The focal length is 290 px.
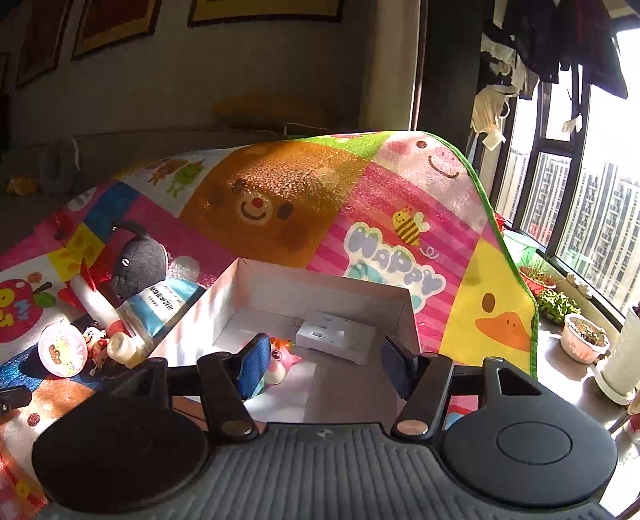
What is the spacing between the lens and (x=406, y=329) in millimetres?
285

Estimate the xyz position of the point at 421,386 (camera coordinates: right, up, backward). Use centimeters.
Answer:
(2.7, -3.2, -7.5)

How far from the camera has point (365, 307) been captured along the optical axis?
32.3 cm

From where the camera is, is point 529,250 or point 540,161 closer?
point 529,250

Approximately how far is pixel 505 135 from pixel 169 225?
143.44 inches

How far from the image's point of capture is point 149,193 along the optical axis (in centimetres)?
39.8

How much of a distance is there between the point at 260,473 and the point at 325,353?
0.838 ft

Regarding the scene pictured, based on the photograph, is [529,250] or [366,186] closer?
[366,186]

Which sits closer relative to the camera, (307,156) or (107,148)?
(307,156)

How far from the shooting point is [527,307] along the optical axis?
368 millimetres

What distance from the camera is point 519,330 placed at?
352mm

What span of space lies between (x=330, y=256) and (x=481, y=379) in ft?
0.998

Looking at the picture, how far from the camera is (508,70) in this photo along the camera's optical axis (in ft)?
5.168

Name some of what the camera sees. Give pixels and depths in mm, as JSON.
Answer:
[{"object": "white adapter", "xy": [336, 335], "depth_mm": 305}, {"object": "box", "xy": [320, 296], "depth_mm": 327}]

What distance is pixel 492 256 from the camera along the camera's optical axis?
39.5 cm

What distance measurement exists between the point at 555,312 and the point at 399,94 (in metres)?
1.736

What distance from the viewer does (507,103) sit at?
40.53 inches

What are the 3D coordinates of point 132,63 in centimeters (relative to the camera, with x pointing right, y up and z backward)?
(-94.1, 101.6, -97.5)
